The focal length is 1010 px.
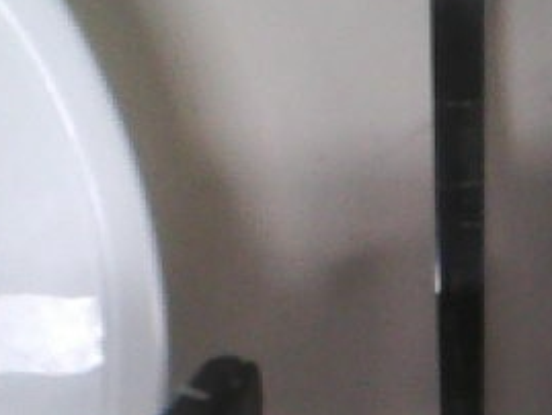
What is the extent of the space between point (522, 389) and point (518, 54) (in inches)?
1.87

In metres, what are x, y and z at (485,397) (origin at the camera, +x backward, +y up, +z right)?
(-0.144, -0.027, 0.030)

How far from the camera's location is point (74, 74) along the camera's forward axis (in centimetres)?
12.7

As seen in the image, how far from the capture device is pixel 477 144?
0.455ft

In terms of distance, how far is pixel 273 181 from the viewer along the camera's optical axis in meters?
0.14

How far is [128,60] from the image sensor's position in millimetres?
147

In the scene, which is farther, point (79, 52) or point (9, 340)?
point (9, 340)

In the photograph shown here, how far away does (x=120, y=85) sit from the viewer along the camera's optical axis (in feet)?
0.48

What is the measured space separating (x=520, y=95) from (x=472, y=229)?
0.02 metres

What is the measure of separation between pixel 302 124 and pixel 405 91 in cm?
1.5

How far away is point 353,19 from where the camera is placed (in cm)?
14.0

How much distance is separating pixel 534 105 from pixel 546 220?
0.02m

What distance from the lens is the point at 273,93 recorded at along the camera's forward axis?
5.64 inches

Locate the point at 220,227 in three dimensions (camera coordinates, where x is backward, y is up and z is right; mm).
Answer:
(-147, -3, -8)

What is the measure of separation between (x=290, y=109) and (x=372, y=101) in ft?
0.04

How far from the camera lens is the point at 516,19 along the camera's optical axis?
0.14 meters

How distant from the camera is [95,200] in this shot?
135 mm

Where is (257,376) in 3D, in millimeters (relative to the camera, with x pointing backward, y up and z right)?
(-113, -18, -2)
